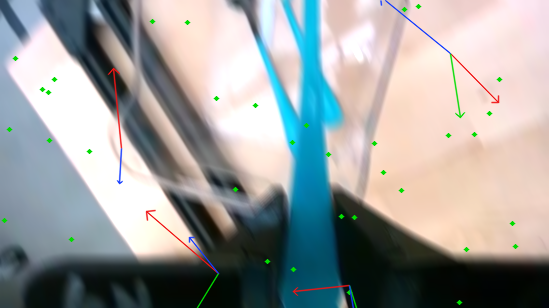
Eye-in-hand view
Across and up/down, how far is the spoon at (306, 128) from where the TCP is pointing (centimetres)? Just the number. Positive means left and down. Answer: [0.0, -3.2]
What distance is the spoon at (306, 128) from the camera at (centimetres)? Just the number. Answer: 9.4
